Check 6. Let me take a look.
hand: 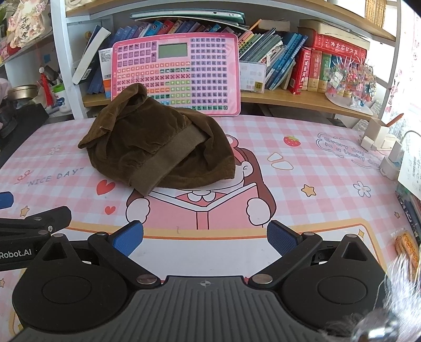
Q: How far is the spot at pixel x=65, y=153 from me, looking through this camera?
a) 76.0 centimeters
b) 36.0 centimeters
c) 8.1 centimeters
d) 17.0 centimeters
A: b
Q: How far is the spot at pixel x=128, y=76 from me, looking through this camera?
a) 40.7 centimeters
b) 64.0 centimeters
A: a
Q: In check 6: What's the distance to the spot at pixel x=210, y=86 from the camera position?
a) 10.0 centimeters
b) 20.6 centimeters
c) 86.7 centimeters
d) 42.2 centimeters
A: d
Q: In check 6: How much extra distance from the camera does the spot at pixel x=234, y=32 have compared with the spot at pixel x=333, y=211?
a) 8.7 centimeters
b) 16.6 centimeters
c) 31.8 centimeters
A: b
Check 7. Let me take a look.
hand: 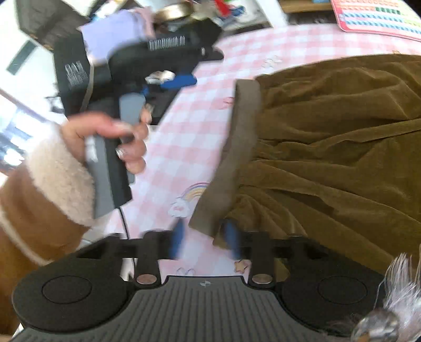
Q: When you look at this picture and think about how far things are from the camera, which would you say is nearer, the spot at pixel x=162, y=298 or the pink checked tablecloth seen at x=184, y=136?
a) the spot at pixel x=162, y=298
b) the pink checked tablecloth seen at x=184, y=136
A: a
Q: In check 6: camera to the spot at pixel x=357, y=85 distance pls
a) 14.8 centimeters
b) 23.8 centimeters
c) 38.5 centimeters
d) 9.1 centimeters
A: c
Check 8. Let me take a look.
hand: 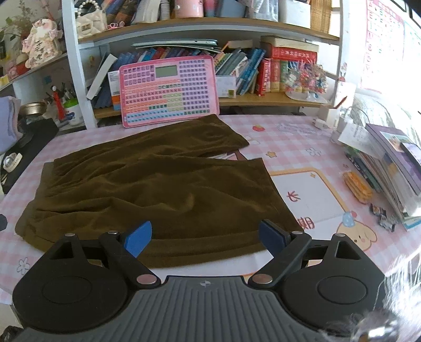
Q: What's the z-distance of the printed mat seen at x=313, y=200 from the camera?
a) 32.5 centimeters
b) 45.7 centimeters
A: a
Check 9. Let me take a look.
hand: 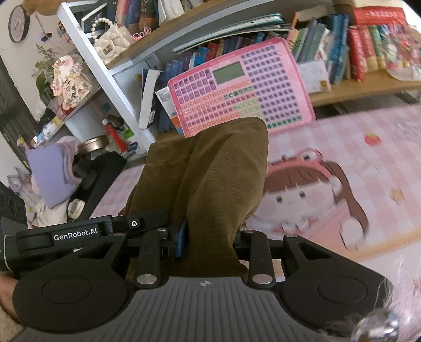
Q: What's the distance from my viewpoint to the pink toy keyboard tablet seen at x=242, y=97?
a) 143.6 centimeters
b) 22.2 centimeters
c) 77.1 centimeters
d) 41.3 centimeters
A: d
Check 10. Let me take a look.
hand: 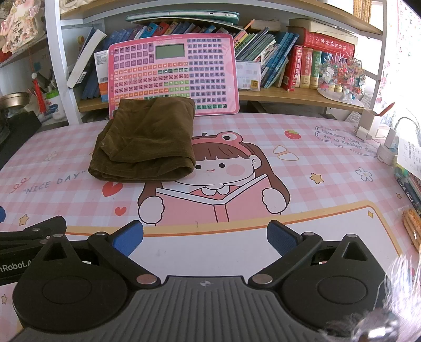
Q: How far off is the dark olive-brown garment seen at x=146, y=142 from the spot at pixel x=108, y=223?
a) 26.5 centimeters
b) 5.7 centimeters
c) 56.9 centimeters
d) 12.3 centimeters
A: d
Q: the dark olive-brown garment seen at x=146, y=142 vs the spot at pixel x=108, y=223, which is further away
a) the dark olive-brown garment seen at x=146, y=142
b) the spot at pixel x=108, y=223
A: a
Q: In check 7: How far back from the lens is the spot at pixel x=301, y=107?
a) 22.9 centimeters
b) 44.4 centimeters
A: a
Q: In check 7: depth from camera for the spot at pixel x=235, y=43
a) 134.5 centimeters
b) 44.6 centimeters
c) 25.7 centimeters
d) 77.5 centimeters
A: b
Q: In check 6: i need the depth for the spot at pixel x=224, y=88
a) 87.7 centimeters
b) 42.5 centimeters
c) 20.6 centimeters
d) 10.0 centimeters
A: b
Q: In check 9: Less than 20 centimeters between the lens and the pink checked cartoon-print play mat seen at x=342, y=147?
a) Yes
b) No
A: b
